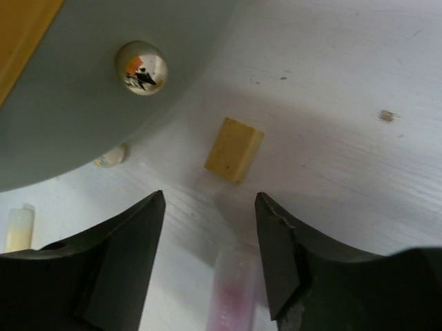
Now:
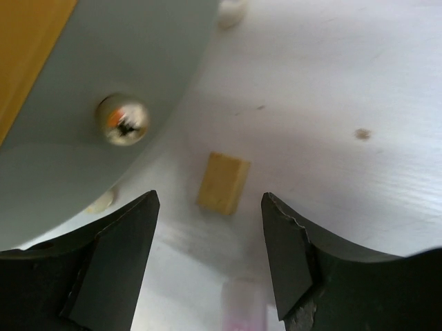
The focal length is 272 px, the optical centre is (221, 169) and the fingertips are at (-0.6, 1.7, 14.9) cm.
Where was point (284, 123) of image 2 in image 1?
[305, 96]
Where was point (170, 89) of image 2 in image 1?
[192, 47]
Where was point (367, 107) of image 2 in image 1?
[395, 88]
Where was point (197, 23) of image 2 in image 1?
out of view
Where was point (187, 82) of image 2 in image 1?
[210, 41]
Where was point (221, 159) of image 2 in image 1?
[234, 126]
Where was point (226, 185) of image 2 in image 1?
[237, 152]
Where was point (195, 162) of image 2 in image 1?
[209, 126]
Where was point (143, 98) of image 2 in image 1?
[163, 51]
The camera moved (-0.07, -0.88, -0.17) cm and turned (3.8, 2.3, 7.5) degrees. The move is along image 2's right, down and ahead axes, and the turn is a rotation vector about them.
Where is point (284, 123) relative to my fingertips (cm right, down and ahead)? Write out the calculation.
Match in image 1: (305, 96)
Lens distortion: small
With the camera's turn undone = (305, 96) rotated by (-3.8, -2.3, -7.5) degrees = (283, 106)
Parallax in y = 106 - 123 = -17 px
Pixels from centre = 106 - 169 = -63 px
Depth = (focal length * move down - pixels from centre * move ahead) / parallax = (272 * (-0.88) - (-63) * (-0.17)) / (-17) = (-239.36 - 10.71) / (-17) = -250.07 / (-17) = 14.7 cm
Right of the camera = (x - centre x) * depth / focal length = (284 - 221) * 14.7 / 272 = 3.4 cm
Down from the camera = (y - centre y) * depth / focal length = (123 - 169) * 14.7 / 272 = -2.5 cm
From the fingertips = (right, down, depth) - fingertips = (3.4, -2.5, 14.7) - (-0.6, 1.7, 14.9) = (4.0, -4.2, -0.2) cm
Would the fingertips close on that exact spot? no
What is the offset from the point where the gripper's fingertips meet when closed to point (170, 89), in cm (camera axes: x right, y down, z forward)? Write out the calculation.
Match in image 1: (192, 47)
Lens distortion: small, but the shift is too small to rely on once the turn is undone
Depth by eye ≈ 14.4 cm
Right of the camera = (x - centre x) * depth / focal length = (170 - 221) * 14.4 / 272 = -2.7 cm
Down from the camera = (y - centre y) * depth / focal length = (89 - 169) * 14.4 / 272 = -4.2 cm
From the fingertips = (right, down, depth) - fingertips = (-2.7, -4.2, 14.4) - (-0.6, 1.7, 14.9) = (-2.1, -5.9, -0.5) cm
Would the fingertips close on that exact spot? no
